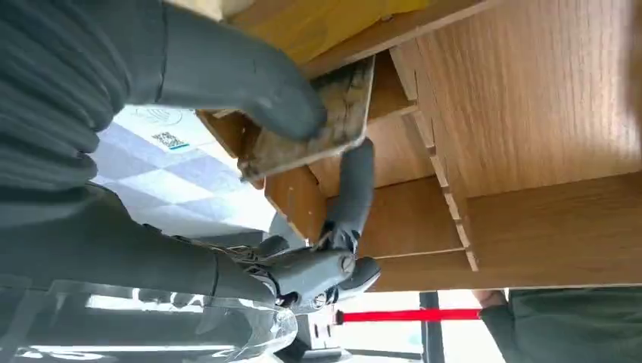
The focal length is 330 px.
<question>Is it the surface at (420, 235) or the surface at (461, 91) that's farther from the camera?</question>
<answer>The surface at (420, 235).</answer>
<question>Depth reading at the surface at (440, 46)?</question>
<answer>16.0 cm.</answer>
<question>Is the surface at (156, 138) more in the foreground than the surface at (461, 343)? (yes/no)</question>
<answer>Yes.</answer>
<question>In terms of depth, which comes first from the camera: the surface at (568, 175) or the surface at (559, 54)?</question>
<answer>The surface at (559, 54).</answer>
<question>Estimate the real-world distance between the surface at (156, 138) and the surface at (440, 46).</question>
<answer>21.7 cm.</answer>
